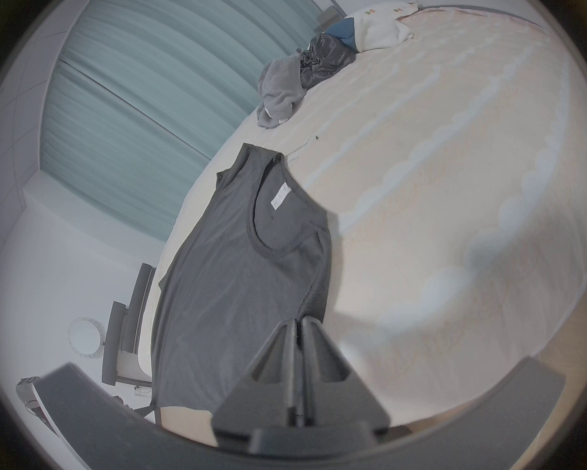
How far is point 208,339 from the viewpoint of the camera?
0.175 metres

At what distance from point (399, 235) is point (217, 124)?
1701mm

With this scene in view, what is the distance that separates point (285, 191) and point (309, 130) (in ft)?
0.400

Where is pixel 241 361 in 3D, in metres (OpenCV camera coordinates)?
(-0.050, 0.120, 0.130)

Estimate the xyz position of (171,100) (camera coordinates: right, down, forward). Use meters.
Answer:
(-1.061, -1.158, 0.973)

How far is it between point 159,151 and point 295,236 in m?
1.949

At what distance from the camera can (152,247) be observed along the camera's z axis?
204.7cm

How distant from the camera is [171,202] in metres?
1.768

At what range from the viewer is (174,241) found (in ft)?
2.250

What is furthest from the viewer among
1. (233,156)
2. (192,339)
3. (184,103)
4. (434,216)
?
(184,103)

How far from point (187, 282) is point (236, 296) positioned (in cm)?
19.5

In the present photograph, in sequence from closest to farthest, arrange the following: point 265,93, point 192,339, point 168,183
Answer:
point 192,339 < point 265,93 < point 168,183

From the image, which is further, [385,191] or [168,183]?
[168,183]

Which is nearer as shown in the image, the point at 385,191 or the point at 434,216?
the point at 434,216

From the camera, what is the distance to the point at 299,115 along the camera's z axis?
0.968 feet

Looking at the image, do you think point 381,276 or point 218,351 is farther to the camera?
point 218,351

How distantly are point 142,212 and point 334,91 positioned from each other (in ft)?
8.587

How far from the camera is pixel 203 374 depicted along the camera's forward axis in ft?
0.507

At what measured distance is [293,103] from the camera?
1.083ft

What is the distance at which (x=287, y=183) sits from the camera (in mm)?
201

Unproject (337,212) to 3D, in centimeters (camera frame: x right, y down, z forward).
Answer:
(3.6, -1.8, 13.3)

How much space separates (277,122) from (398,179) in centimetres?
35.1

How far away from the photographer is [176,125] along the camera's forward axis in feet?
3.761
